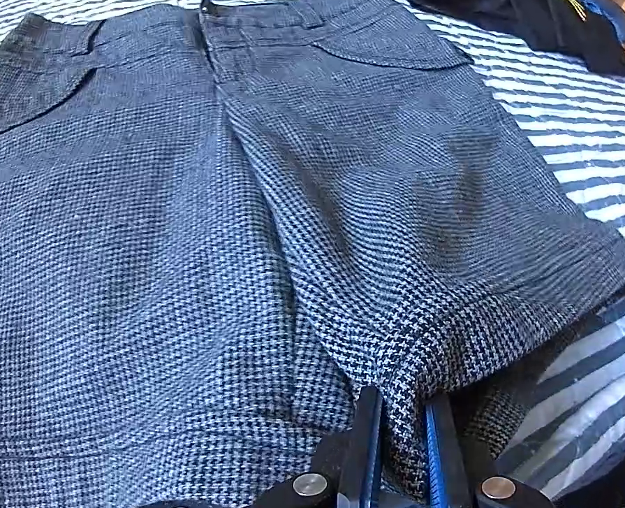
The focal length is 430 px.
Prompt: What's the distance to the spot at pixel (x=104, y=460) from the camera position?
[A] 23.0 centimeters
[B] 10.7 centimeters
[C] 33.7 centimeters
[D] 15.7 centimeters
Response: D

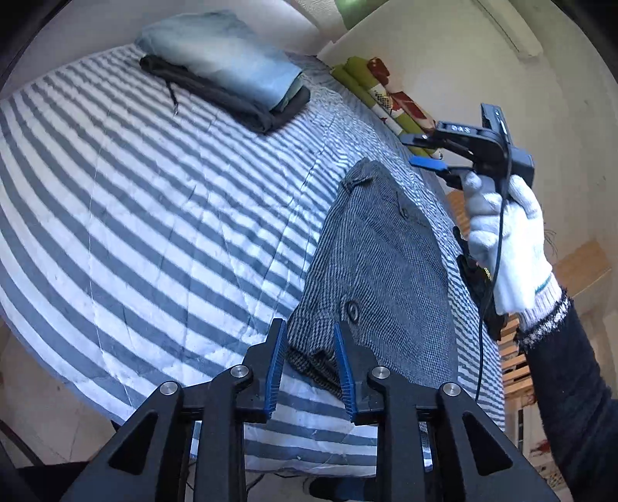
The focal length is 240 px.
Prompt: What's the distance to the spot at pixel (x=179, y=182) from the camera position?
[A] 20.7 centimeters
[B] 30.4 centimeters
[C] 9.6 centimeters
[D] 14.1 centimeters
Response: A

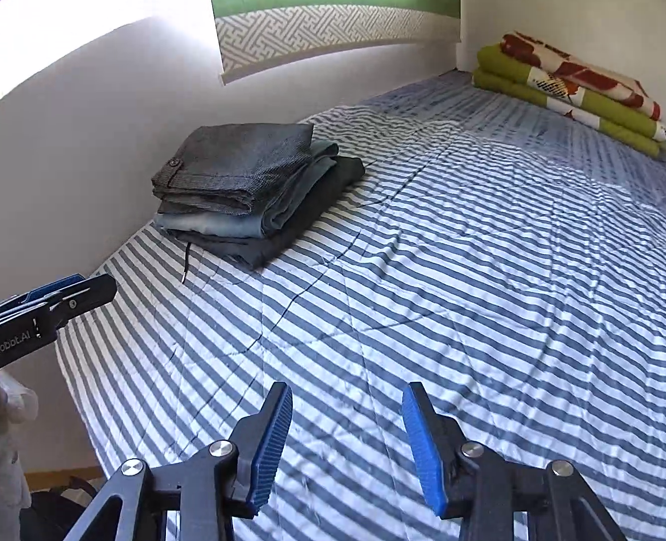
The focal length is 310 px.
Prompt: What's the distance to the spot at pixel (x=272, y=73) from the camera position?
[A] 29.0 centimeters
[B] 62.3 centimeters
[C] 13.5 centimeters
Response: B

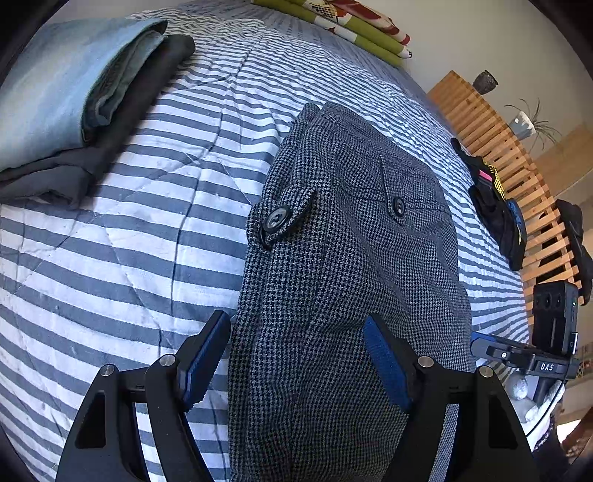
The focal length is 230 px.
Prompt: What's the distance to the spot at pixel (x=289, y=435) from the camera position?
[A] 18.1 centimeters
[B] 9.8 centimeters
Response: B

